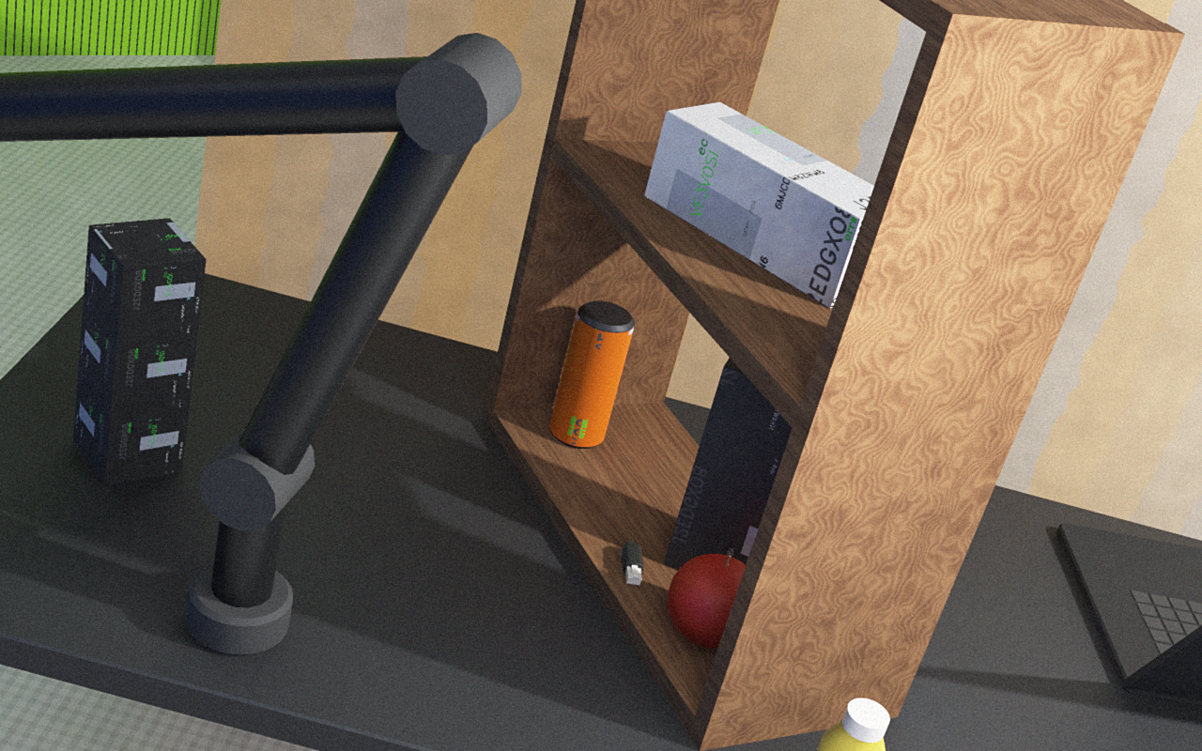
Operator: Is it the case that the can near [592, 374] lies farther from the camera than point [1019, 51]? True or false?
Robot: true
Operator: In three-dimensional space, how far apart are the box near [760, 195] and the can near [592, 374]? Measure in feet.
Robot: 0.9
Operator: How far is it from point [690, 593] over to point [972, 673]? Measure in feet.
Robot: 0.9
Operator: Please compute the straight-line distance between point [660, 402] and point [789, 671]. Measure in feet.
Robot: 1.5
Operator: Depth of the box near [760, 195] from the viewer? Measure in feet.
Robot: 4.1
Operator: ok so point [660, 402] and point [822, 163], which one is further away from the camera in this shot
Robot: point [660, 402]
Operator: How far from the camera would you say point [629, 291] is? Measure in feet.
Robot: 5.0
